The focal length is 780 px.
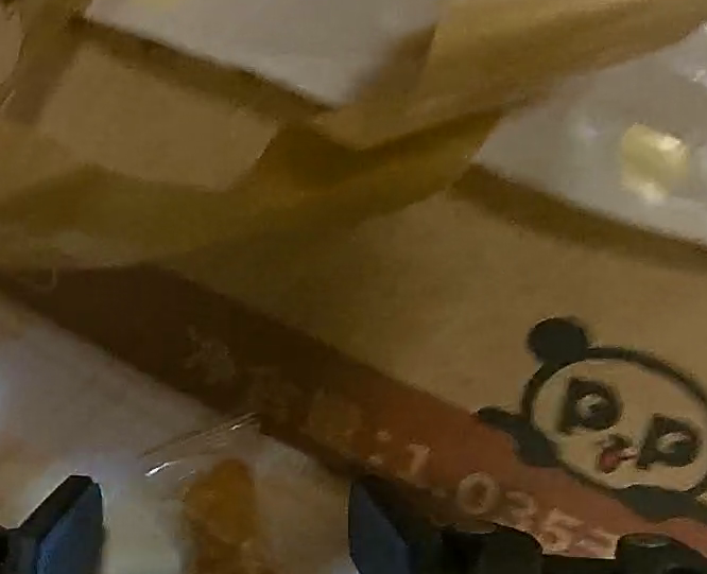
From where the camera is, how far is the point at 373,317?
5.89 inches

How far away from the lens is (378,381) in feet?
0.515

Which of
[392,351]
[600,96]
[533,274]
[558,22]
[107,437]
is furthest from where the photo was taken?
[107,437]

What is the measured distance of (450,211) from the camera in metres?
0.130

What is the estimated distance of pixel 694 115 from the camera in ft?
0.325

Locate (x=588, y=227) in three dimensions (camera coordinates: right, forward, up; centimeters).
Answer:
(3.7, 12.0, 0.9)

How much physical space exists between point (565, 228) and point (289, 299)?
0.059 meters

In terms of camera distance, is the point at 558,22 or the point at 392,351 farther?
the point at 392,351

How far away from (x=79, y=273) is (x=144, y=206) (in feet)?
0.295

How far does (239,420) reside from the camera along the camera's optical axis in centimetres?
18.4

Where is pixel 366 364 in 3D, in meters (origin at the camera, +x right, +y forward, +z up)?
(0.003, 0.156, -0.015)

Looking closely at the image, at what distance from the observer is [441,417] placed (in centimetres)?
15.4

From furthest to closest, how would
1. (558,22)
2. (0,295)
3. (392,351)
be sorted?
(0,295)
(392,351)
(558,22)

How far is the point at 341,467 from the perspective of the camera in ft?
0.573

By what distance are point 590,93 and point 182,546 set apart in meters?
0.118

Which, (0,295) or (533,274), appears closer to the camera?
(533,274)

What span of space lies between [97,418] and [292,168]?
0.097 meters

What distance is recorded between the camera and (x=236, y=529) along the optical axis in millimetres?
162

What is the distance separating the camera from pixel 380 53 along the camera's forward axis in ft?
0.377

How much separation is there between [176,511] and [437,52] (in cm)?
12.1

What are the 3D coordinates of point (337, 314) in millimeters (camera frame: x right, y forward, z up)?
(-3, 154, -5)

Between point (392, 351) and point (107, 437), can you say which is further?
point (107, 437)

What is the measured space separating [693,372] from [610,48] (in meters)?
0.065
